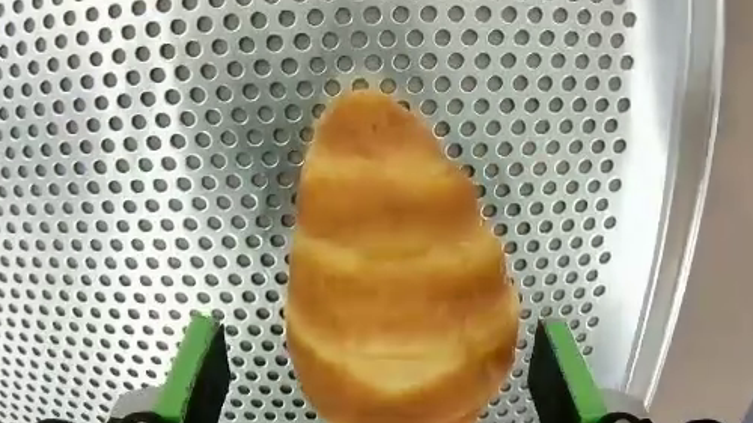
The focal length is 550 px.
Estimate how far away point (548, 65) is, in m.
0.16
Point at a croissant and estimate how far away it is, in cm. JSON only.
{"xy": [399, 294], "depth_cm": 13.2}
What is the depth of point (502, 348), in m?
0.15
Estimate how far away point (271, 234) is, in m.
0.17
